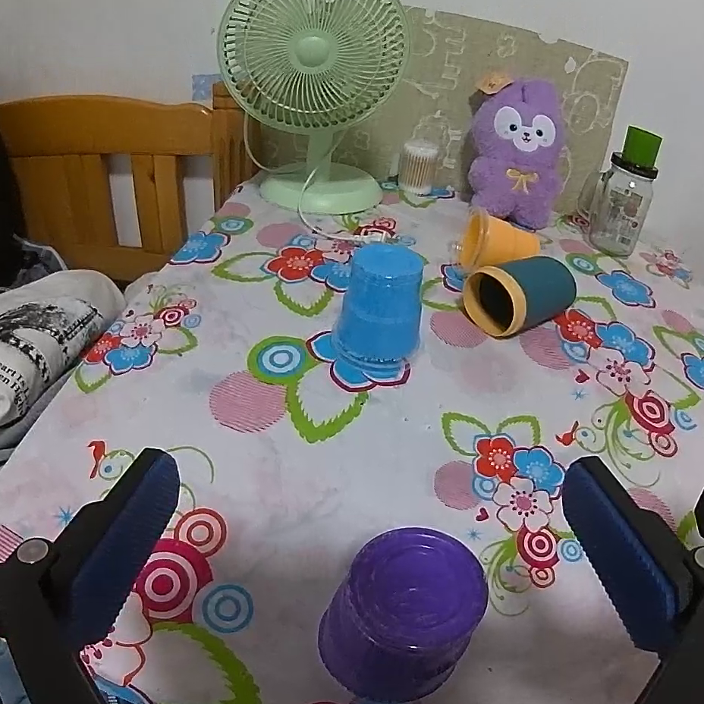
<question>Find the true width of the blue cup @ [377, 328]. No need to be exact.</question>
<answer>~6 centimeters</answer>
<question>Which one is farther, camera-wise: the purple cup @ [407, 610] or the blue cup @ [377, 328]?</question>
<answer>the blue cup</answer>
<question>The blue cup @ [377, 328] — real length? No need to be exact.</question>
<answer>~10 centimeters</answer>
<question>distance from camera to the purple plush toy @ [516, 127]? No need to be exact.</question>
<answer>~59 centimeters</answer>
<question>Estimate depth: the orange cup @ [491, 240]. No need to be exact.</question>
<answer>~46 centimeters</answer>
